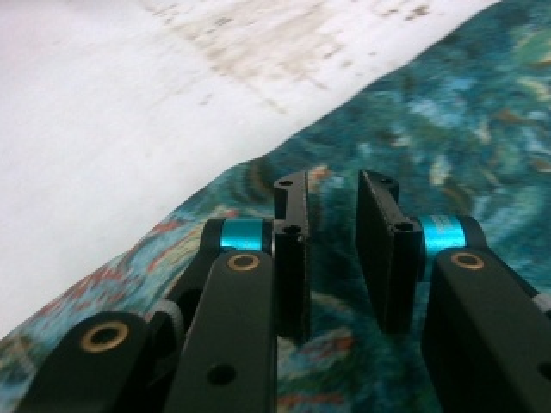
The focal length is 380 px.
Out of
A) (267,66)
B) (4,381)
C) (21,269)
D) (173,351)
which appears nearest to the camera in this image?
(173,351)

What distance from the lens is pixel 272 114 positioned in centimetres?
16.4

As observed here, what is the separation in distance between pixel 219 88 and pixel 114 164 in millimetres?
58

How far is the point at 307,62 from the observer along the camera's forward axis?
0.179 meters

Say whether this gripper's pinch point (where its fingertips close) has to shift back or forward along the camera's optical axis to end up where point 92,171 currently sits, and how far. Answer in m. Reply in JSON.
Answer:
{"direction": "forward", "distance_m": 0.046}

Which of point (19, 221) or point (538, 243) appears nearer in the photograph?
point (538, 243)

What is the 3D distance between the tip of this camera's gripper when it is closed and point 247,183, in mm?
27

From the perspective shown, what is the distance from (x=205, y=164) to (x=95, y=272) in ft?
0.186

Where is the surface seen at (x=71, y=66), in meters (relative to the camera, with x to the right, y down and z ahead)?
(-0.104, -0.072, 0.197)

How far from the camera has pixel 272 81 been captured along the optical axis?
174 mm

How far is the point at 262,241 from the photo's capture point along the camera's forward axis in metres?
0.082

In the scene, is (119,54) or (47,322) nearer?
(47,322)

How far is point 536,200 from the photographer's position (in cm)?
11.9

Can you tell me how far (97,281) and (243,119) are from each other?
0.087 m

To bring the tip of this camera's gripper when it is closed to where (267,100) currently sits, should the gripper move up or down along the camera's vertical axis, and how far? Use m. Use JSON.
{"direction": "up", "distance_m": 0.054}

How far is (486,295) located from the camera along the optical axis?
0.059 m

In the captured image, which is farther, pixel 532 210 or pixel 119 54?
pixel 119 54

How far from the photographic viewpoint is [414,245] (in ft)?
0.251

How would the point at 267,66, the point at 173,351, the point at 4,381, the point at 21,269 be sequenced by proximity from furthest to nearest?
the point at 267,66 → the point at 21,269 → the point at 4,381 → the point at 173,351

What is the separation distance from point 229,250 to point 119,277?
42mm

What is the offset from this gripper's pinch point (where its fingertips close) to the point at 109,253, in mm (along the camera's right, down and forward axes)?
(-74, 10, 24)

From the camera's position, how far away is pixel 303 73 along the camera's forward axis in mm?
175

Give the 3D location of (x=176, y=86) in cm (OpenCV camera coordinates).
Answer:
(-4.7, -5.7, 18.0)

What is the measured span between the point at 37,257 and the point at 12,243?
1.3cm

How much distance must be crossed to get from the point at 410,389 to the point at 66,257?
0.121m

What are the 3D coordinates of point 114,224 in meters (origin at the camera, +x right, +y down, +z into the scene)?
(-0.059, 0.007, 0.142)

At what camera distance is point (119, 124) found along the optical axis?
0.171m
